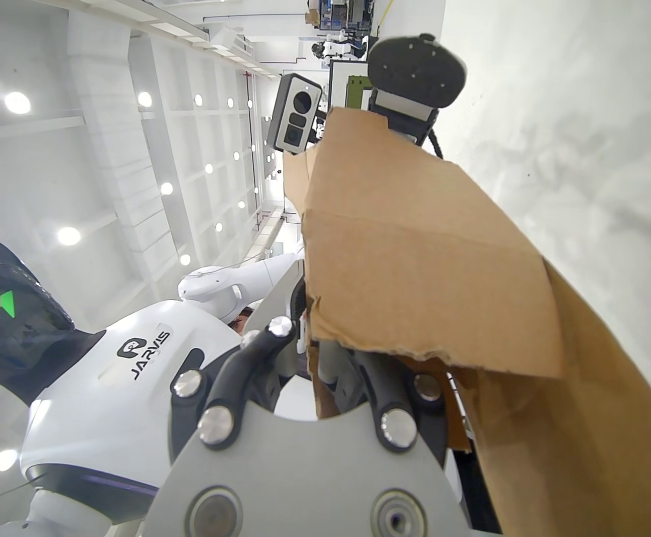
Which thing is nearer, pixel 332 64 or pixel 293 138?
pixel 293 138

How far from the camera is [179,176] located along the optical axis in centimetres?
515.7

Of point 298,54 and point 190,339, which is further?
point 298,54

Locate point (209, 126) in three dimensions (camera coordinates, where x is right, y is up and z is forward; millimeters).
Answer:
(-2708, 3340, 5960)

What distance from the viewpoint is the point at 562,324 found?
0.066 meters

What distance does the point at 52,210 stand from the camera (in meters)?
3.333

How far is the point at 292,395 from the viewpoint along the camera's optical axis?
38.5 centimetres

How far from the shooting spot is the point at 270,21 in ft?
15.282

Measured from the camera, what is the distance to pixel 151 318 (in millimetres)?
367

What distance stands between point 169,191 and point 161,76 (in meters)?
2.232

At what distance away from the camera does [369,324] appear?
6.3 centimetres

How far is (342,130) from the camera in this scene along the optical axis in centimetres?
13.0

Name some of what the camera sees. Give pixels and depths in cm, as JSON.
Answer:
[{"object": "cardboard", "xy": [406, 245], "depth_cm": 7.1}]

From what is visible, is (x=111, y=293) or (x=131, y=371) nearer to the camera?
(x=131, y=371)

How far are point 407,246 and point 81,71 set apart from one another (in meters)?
5.706

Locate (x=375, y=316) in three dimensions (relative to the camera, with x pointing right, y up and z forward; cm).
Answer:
(1.5, -1.5, 6.4)

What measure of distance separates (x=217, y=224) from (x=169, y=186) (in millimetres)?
1571

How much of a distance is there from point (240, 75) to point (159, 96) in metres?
3.343
